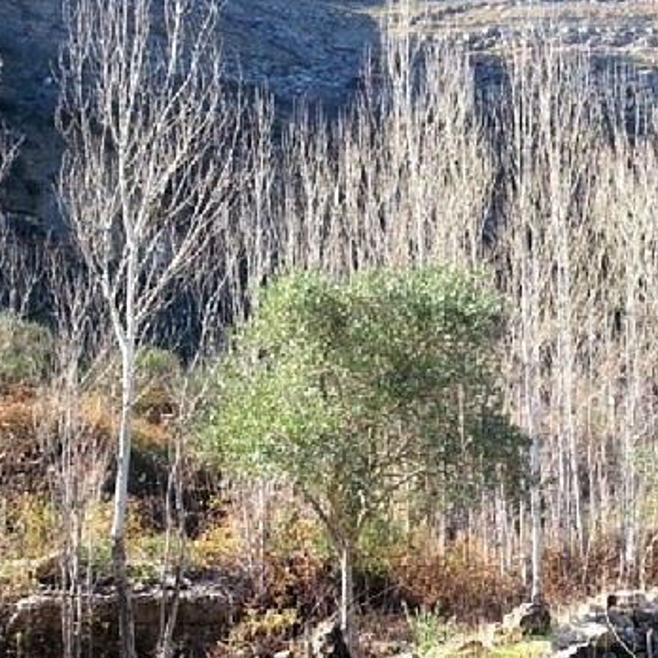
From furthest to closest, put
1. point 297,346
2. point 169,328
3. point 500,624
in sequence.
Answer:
point 169,328 → point 500,624 → point 297,346

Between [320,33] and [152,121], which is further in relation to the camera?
[320,33]

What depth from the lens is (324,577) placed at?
14.7m

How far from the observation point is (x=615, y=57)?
4816 cm

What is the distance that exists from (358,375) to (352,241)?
9948mm

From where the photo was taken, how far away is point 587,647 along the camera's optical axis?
8781 millimetres

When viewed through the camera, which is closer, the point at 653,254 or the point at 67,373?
the point at 67,373

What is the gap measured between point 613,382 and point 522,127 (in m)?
4.87

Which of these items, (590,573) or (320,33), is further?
(320,33)

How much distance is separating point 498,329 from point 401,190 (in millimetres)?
9770

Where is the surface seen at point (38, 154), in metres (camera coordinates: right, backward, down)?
(-7.81, -30.79, -4.69)

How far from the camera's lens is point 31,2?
126ft

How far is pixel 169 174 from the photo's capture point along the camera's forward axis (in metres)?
11.3

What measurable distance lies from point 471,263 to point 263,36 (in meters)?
28.9

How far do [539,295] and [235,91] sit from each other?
2024 centimetres

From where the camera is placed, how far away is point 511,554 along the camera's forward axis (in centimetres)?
1609

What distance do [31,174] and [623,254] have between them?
16.2m

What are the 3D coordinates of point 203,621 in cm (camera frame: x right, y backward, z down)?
(-151, -1342, 350)

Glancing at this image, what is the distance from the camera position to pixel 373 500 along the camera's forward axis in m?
10.1

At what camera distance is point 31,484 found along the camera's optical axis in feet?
54.1

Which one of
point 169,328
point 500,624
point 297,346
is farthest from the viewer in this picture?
point 169,328

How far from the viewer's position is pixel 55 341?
1892 centimetres

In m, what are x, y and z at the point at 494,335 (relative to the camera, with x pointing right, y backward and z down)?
(1.59, -10.80, 0.07)
